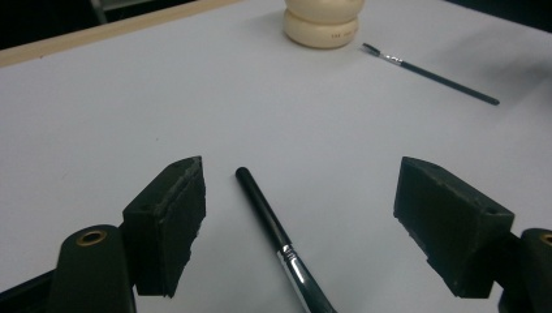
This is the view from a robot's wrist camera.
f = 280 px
the depth at the cup near (322, 22)? (in cm) Leave out the unit. 34.1
Any idea how far pixel (112, 95) is from the cup near (322, 22)? (in cm) Leave out the unit. 25.0
Pixel (346, 247) or pixel (501, 73): which one is nearer the camera? pixel (346, 247)
Let me know the depth of pixel (112, 95). (in cm) Leave out the unit. 28.7
Where along the depth axis is pixel (284, 268), counting from the camera? (in cm) Leave out the unit. 18.0
